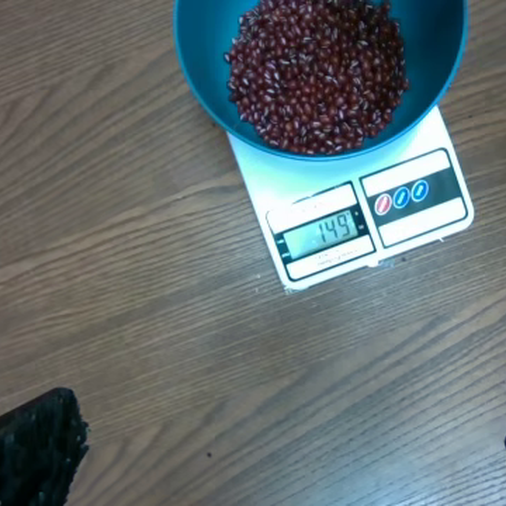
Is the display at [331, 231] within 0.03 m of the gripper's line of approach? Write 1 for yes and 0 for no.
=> 0
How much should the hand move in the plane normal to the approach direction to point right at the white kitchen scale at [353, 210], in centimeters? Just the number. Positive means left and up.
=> [-3.5, -4.7]
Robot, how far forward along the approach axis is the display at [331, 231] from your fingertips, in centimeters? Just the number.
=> 24.1
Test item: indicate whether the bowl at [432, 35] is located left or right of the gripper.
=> right
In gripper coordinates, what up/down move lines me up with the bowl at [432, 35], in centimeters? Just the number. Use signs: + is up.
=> 7.0
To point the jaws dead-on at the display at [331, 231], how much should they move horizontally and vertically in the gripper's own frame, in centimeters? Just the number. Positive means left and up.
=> [-1.8, -6.1]
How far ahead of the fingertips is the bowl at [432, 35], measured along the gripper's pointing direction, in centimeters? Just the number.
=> 25.5
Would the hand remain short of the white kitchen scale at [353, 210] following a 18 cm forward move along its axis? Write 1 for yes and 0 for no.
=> 1
